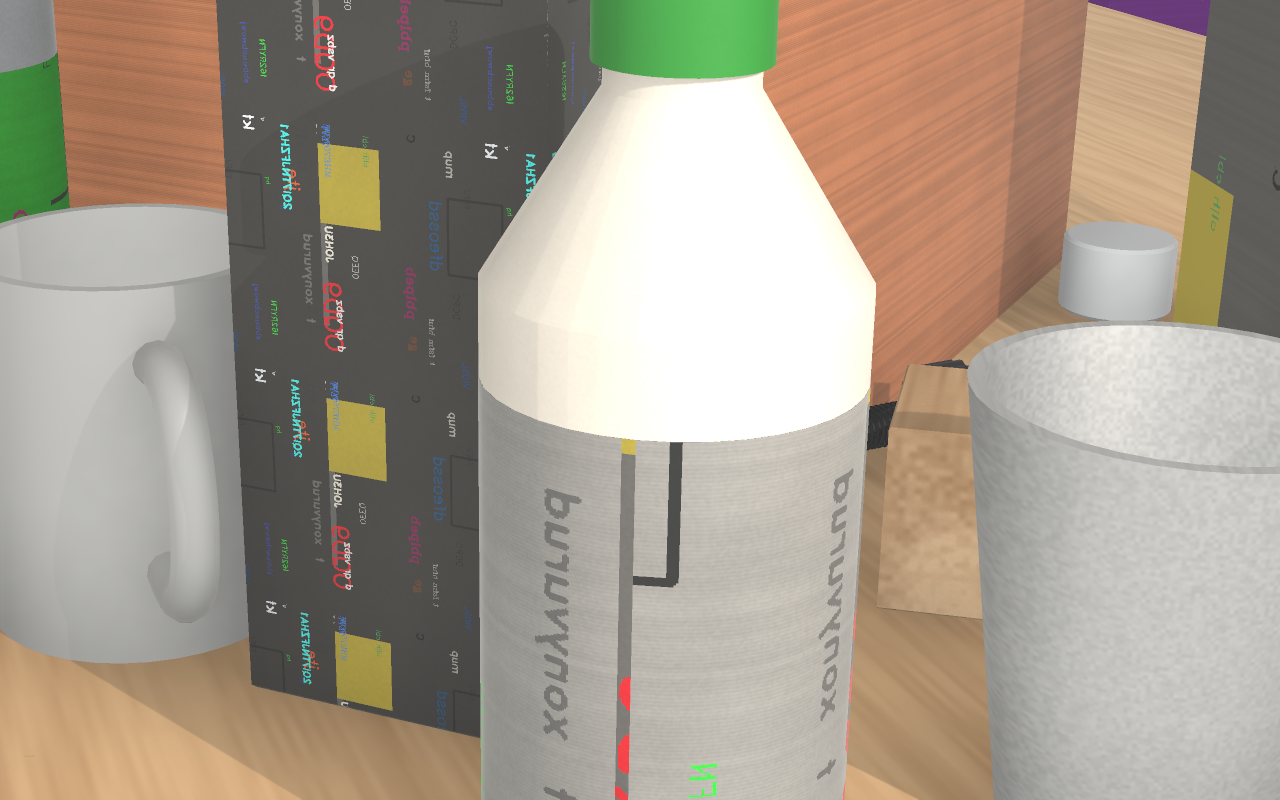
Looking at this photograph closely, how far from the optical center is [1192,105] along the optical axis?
3.346 ft

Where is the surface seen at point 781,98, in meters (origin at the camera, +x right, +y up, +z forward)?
(0.034, 0.071, 0.485)

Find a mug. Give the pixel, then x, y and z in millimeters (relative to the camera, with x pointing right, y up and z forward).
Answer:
(107, 437), at (-112, -8, 432)

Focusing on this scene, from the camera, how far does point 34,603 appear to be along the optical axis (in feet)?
1.478

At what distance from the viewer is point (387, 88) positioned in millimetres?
382

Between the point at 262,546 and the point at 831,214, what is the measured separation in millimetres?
157

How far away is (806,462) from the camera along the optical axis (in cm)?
32.6

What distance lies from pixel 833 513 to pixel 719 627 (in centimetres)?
2.7

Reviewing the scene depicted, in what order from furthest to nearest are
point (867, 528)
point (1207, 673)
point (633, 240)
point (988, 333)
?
point (988, 333)
point (867, 528)
point (1207, 673)
point (633, 240)

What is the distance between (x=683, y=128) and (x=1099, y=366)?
4.98 inches

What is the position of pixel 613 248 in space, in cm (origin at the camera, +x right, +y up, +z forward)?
(-0.4, 2.3, 31.6)

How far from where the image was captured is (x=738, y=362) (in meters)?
0.314

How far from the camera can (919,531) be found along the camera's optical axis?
0.474m

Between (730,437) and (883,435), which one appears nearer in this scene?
(730,437)

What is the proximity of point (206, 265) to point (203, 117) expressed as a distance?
0.072m

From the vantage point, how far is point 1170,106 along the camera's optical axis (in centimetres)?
101.7

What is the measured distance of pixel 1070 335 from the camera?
402 mm
